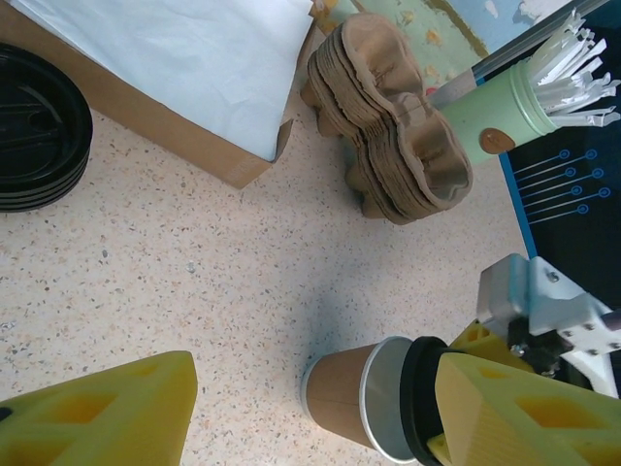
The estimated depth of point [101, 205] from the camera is 27.7 cm.
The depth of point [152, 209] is 29.9 cm.
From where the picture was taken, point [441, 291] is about 50.5 cm away.
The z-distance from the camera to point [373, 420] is 25.3 cm.
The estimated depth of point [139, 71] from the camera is 27.6 cm.
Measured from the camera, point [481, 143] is 54.3 cm away.
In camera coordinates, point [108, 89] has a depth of 26.4 cm.
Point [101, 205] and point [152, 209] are 3.7 cm apart.
